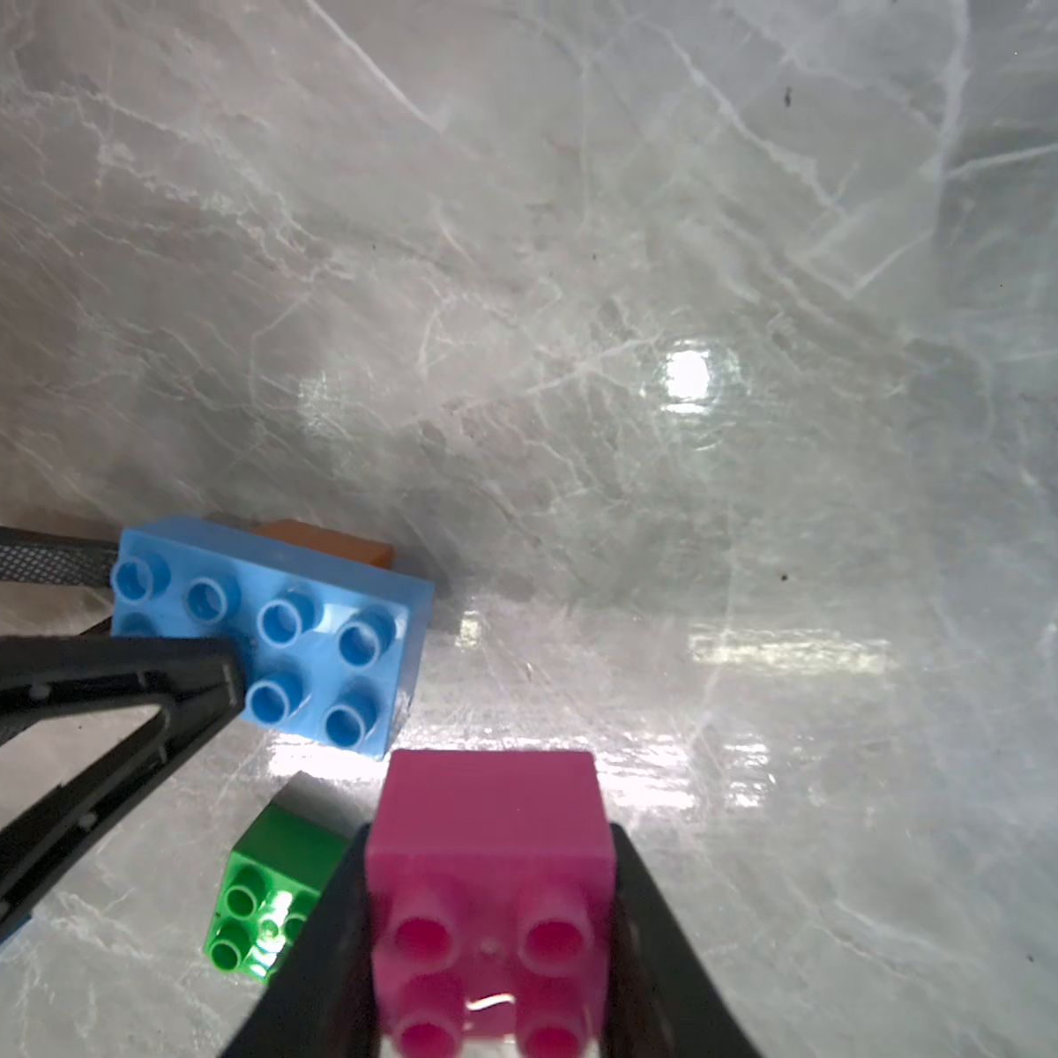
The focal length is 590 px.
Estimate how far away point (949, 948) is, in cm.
14.6
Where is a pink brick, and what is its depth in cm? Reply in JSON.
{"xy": [489, 857], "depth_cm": 7.4}
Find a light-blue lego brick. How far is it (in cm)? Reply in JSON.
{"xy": [325, 622], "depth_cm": 11.9}
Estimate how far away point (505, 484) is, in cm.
14.9
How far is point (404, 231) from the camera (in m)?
0.145
